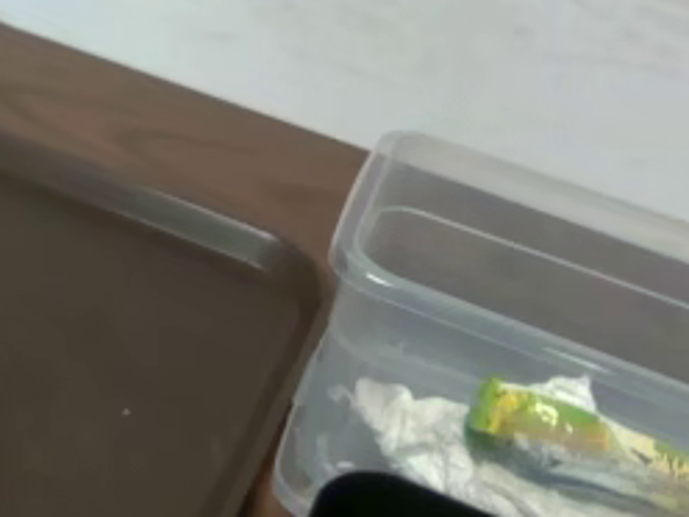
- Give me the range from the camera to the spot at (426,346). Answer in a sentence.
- The spot at (426,346) appears at a camera distance of 29.9 centimeters.
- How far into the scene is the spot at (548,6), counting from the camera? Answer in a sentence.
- The camera is separated from the spot at (548,6) by 56.5 centimeters.
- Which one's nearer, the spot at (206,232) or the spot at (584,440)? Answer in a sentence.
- The spot at (206,232) and the spot at (584,440) differ in depth, and the closer of them is the spot at (584,440).
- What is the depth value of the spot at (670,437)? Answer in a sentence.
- The distance between the lens and the spot at (670,437) is 42.9 centimeters.
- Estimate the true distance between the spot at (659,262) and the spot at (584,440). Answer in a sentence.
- Taking depth into account, the spot at (659,262) and the spot at (584,440) are 9.3 centimeters apart.
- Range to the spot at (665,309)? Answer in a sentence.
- Measured from the camera, the spot at (665,309) is 41.7 centimeters away.
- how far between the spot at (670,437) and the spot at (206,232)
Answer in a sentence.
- Going straight from the spot at (670,437) to the spot at (206,232) covers 23.9 centimeters.
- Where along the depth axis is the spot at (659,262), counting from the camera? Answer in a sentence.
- The camera is separated from the spot at (659,262) by 40.7 centimeters.
